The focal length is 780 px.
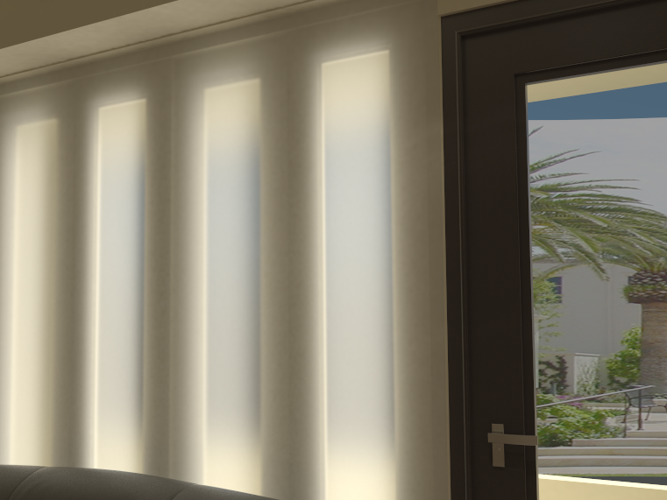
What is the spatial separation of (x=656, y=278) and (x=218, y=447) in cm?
163

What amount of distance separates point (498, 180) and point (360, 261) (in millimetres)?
528

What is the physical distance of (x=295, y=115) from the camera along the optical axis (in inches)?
111

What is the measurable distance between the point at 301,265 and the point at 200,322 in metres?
0.49

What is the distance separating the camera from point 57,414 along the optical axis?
329cm

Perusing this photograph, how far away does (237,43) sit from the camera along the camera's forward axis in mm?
2963

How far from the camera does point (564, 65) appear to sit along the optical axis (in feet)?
7.84

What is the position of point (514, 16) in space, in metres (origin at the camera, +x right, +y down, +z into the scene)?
(0.57, -0.73, 2.46)

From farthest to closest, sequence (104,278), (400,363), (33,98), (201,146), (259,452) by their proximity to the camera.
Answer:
(33,98) → (104,278) → (201,146) → (259,452) → (400,363)

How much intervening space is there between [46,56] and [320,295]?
1642mm

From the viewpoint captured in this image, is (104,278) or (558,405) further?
(104,278)

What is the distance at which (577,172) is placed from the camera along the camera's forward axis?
2376 millimetres

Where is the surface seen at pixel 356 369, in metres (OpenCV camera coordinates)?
(0.08, 0.40, 2.61)

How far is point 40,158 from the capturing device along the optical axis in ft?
11.3

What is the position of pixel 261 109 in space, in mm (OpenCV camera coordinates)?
(-266, -518, 2883)

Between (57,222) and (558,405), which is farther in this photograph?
(57,222)

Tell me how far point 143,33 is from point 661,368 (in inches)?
87.5

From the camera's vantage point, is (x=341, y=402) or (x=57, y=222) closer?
(x=341, y=402)

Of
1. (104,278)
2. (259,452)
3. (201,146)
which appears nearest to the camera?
(259,452)

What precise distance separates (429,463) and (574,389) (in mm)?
508

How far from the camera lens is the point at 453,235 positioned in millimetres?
2495

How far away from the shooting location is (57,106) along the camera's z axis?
11.3 ft

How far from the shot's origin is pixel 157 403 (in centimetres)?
302
